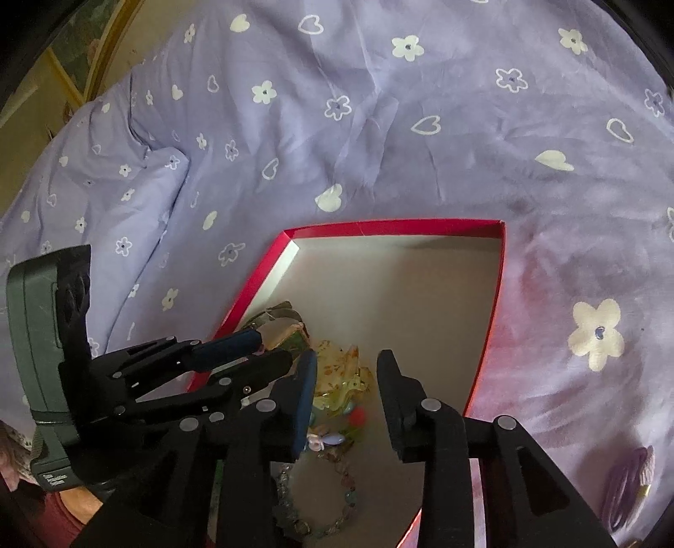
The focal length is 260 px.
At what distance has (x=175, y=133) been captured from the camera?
18.52 inches

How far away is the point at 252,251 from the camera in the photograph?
0.964 ft

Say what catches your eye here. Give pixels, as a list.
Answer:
- pillow (105, 197)
- bead bracelet (337, 506)

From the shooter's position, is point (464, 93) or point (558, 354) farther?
point (464, 93)

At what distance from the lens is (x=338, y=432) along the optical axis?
132 millimetres

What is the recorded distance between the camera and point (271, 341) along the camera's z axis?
0.18m

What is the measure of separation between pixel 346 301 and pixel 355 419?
0.09 m

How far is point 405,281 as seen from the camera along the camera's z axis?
177 mm

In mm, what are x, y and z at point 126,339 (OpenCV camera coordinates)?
(-408, 96, 357)

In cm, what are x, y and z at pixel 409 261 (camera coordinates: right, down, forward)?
(4.9, -2.0, 18.3)

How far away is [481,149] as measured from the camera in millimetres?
188

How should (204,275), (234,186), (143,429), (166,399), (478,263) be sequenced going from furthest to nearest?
(234,186)
(204,275)
(478,263)
(166,399)
(143,429)

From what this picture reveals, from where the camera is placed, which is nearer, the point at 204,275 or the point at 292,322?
the point at 292,322

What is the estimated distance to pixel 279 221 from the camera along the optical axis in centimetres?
30.6

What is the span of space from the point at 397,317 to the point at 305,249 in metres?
0.13

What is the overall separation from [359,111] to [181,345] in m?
0.34

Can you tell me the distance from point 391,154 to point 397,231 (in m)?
0.12

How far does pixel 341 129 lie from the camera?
1.007 ft
